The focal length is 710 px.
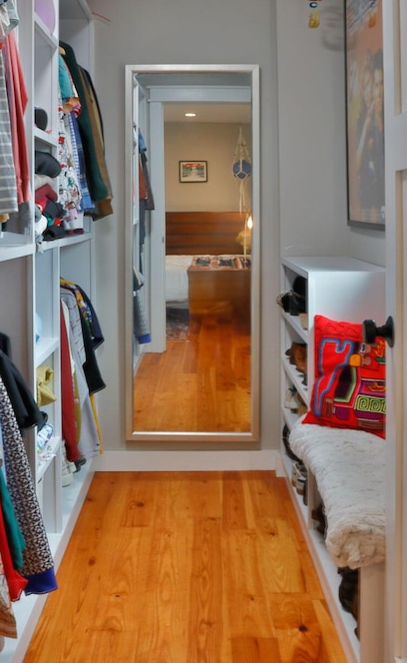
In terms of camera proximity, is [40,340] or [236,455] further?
[236,455]

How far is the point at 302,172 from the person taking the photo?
10.5 ft

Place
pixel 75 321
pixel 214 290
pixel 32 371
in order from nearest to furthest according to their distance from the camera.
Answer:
pixel 32 371, pixel 75 321, pixel 214 290

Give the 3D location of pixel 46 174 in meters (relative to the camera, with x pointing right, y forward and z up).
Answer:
(-0.49, 2.17, 0.49)

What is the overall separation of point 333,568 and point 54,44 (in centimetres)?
192

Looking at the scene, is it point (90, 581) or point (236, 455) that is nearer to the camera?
point (90, 581)

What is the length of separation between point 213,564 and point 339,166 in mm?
1813

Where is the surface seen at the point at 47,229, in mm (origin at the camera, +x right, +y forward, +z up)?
(-528, 2357, 348)

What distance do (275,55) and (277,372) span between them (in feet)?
4.88

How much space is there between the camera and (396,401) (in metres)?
1.47

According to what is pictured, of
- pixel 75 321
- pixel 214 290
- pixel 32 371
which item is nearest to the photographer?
pixel 32 371

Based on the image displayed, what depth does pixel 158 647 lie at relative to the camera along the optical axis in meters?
1.98

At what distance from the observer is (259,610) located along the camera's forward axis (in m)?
2.17

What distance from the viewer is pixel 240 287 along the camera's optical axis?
3332 mm

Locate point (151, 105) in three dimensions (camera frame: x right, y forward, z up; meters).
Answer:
(-0.24, 3.20, 1.05)

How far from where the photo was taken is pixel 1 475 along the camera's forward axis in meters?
1.70

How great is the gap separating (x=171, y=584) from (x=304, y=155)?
1.92m

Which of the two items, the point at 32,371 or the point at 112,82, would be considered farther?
the point at 112,82

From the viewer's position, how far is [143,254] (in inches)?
130

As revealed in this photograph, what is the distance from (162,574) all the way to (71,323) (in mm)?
992

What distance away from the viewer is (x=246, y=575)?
7.78ft

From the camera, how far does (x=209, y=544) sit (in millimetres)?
2583

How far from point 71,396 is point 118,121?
4.39 feet
